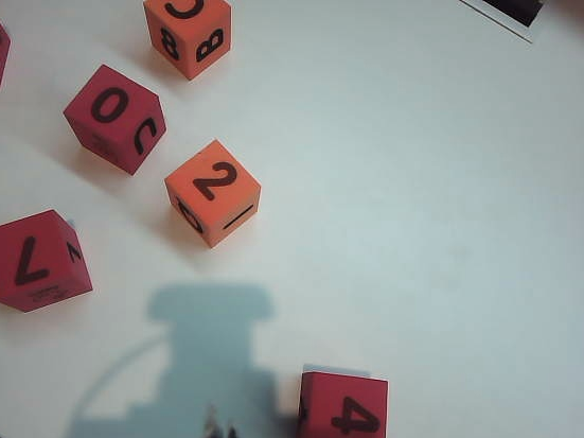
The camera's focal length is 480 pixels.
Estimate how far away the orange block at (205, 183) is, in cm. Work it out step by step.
True size ≈ 6.4 cm
Opposite edges: (186, 161), (241, 223)
Size in pixels = √((241 - 186)² + (223 - 161)²) = 83 px
Distance = focal length × true size / size in pixels = 480 × 6.4 / 83 = 37.0 cm
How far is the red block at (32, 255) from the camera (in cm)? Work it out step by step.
True size ≈ 6.5 cm
Opposite edges: (21, 219), (47, 304)
Size in pixels = √((47 - 21)² + (304 - 219)²) = 89 px
Distance = focal length × true size / size in pixels = 480 × 6.5 / 89 = 35.1 cm
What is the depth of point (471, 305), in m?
0.394
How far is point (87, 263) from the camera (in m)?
0.377
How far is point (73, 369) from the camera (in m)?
0.355
